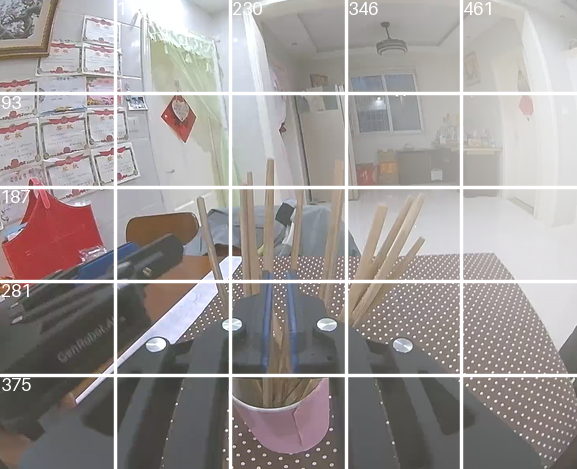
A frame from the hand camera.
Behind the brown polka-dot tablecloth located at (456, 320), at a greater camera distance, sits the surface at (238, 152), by 192cm.
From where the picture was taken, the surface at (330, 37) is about 290cm away.
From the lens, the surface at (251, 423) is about 14cm away.
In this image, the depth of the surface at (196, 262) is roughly 62cm.
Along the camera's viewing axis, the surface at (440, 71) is 313cm out.
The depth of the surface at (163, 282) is 53cm.
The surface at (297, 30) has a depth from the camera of 255cm.
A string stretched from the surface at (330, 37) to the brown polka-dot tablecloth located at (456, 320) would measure 414cm.
